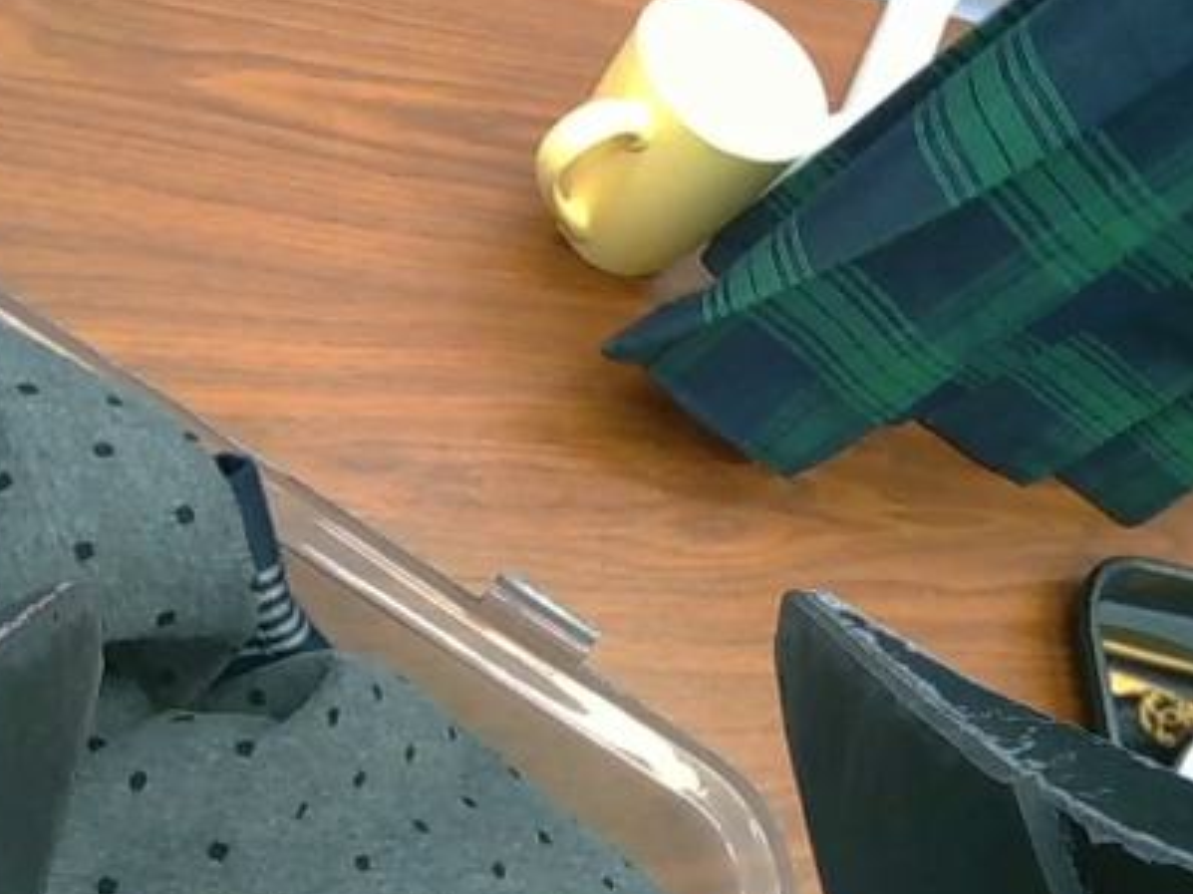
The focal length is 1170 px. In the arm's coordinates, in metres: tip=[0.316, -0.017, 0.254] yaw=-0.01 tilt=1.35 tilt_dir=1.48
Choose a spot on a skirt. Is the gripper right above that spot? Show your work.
Skirt: pixel (1110, 234)
Where the gripper would land: (260, 790)
Error right in the picture ≈ 0.248 m
Error up in the picture ≈ 0.179 m
Picture right, in the arm's axes = (cos(yaw), sin(yaw)) = (cos(-0.01), sin(-0.01)) = (1.000, -0.010)
Picture up, in the arm's axes = (-sin(yaw), cos(yaw)) = (0.010, 1.000)
Move = error right × picture right + error up × picture up = 0.248 × (1.000, -0.010) + 0.179 × (0.010, 1.000) = (0.250, 0.177) m
Target = tip + move = (0.316, -0.017) + (0.250, 0.177) = (0.566, 0.160) m
Length of the move = √(0.250² + 0.177²) = 0.306 m
Lined up (within 0.02 m)? 0.306 ≥ 0.02, so no
